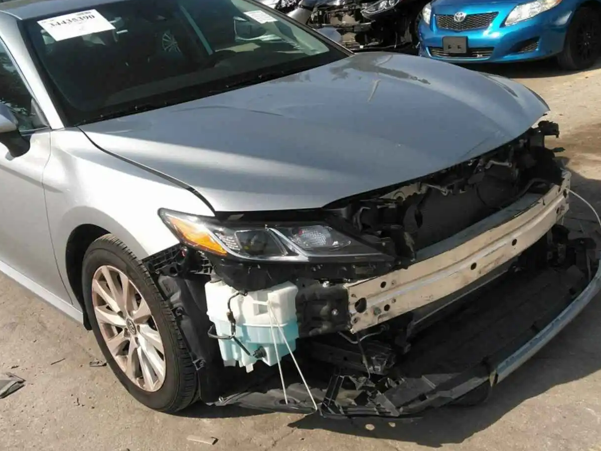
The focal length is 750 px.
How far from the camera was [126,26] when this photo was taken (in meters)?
3.84

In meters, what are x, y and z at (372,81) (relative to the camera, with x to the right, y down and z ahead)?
(0.34, -0.68, 3.58)

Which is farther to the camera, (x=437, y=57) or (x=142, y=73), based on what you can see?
(x=437, y=57)

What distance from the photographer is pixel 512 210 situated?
3.12 meters

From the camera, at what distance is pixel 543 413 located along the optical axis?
117 inches

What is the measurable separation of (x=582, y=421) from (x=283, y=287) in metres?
1.28

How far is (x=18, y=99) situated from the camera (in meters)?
3.51

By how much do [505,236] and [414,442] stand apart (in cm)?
88

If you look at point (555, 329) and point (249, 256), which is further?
point (555, 329)

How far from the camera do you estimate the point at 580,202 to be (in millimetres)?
4763

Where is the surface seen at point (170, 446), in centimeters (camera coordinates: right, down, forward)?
(-53, 90, 301)

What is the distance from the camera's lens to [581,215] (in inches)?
182

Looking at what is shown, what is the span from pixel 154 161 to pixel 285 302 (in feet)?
2.58

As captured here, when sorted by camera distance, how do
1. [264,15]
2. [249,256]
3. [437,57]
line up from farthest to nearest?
[437,57] > [264,15] > [249,256]

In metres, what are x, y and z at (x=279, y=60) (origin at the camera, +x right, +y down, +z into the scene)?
(-0.11, -0.85, 3.92)

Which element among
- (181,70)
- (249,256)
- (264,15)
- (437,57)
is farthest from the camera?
(437,57)

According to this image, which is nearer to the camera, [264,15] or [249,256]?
[249,256]

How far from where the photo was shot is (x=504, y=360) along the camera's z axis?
9.40ft

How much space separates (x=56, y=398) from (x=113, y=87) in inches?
58.7

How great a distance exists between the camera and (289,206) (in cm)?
260

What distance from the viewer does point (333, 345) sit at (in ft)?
9.00

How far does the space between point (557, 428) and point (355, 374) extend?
81 cm

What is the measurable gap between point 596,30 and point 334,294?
7.06 metres
